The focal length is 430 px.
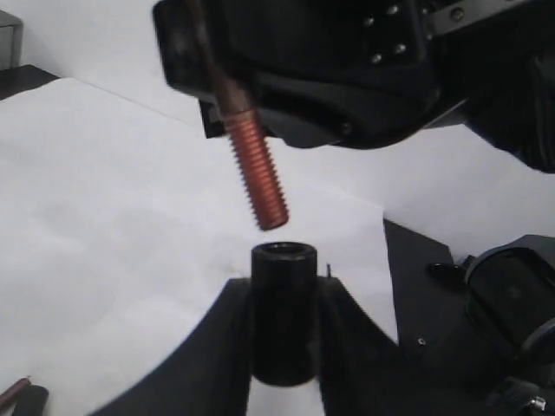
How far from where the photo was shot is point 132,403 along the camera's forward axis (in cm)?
6.4

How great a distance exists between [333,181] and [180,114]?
0.814ft

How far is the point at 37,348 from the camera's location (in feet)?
1.070

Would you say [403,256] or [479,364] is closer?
[479,364]

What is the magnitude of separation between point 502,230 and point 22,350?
0.611 meters

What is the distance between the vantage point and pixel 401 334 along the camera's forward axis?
460mm

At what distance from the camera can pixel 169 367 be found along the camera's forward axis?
0.074 meters

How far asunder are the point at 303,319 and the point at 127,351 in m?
0.294

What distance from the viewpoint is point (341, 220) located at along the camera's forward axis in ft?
2.036

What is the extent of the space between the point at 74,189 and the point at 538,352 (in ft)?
1.541

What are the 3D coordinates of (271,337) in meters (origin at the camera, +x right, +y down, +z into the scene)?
(-0.002, 0.036, 0.104)

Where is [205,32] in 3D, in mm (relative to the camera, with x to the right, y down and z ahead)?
(-19, -40, 109)

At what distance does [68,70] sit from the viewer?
0.630m

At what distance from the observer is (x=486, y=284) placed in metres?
0.332

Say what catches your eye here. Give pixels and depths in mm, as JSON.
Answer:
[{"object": "bolt", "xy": [257, 173], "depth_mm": 115}, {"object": "sleeve", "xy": [284, 333], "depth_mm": 104}]

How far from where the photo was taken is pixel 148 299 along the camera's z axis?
0.400 m

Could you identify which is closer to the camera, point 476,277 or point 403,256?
point 476,277

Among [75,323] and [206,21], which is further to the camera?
[75,323]
